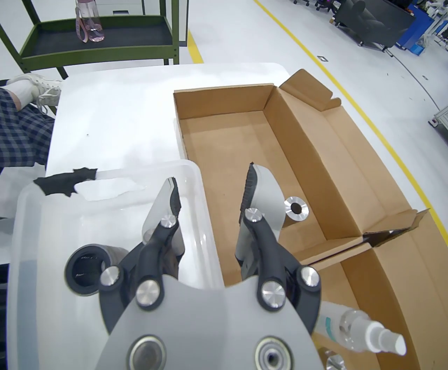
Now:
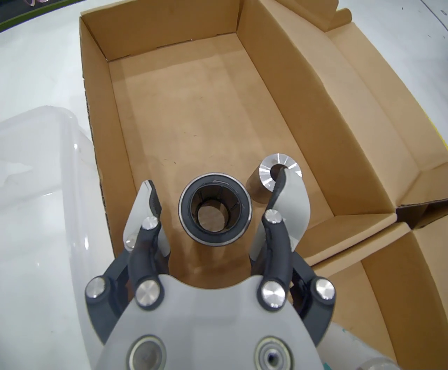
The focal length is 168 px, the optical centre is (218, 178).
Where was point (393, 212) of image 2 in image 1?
[360, 236]
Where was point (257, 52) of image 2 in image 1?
[278, 127]
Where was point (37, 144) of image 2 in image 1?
[161, 177]
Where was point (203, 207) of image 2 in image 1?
hidden
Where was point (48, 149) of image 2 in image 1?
[163, 180]
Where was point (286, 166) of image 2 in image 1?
[299, 205]
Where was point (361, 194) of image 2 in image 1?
[341, 225]
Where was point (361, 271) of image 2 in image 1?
[344, 279]
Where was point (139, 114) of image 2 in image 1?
[200, 159]
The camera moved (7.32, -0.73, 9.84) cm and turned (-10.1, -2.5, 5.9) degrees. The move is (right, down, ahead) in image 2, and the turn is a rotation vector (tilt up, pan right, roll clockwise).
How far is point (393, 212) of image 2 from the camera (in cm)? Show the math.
Same point in image 1: (360, 236)
Lens distortion: too large to triangulate
Depth by eye ≈ 12.4 cm
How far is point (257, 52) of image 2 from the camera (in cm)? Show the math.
Same point in image 1: (278, 127)
Lens distortion: too large to triangulate
Depth by eye ≈ 22.6 cm
